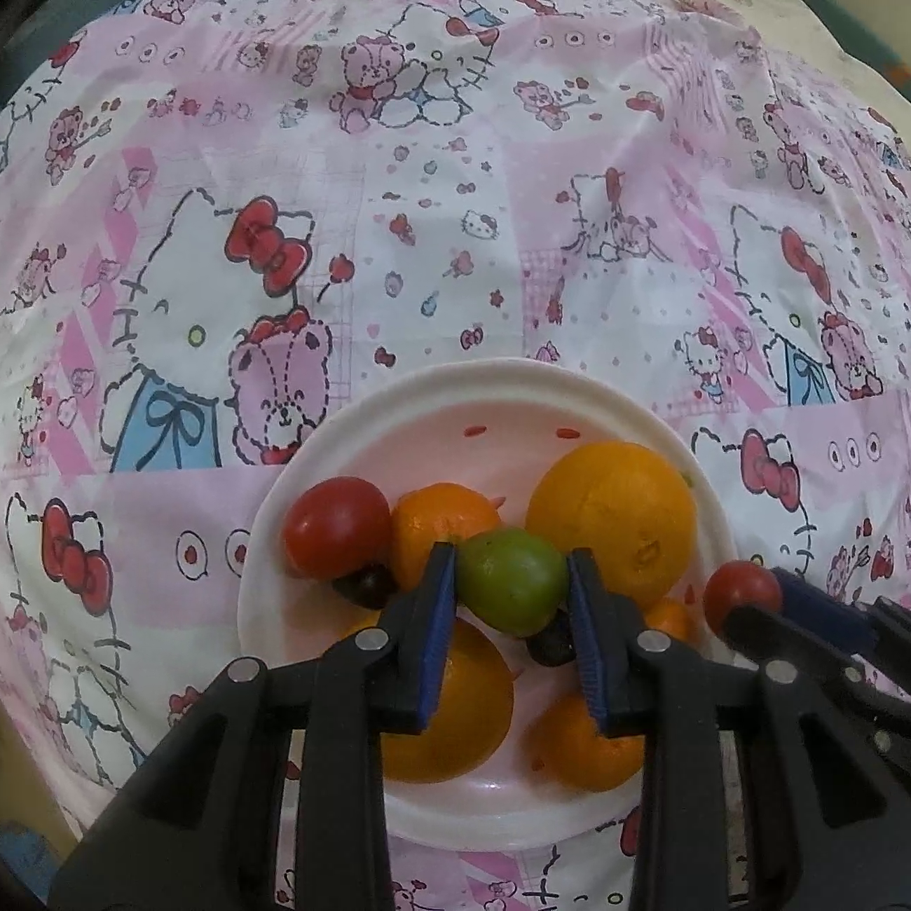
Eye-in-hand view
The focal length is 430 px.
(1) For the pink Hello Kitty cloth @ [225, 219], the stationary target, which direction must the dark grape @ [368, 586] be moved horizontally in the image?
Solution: Left.
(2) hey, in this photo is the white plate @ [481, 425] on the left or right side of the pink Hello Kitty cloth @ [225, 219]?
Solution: Right.
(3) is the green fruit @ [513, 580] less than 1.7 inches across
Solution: Yes.
